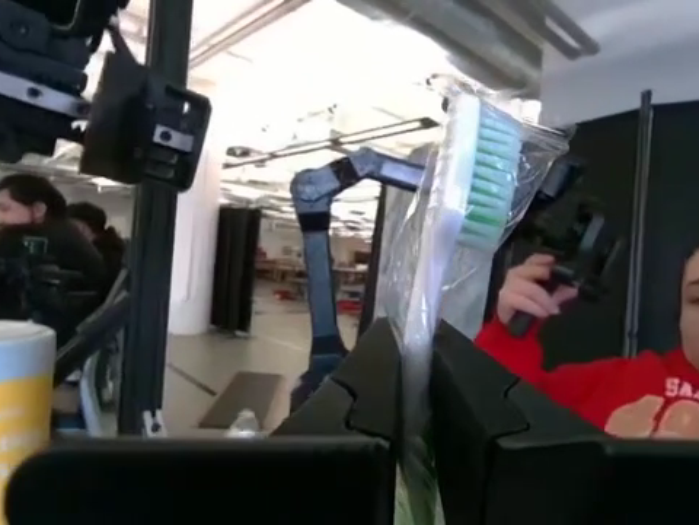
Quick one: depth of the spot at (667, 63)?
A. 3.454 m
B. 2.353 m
B.
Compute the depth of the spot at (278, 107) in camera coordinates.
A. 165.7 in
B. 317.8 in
A.
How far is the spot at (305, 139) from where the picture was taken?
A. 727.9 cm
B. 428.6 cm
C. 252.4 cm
B.
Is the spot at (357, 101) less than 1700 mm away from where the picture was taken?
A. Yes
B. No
B.
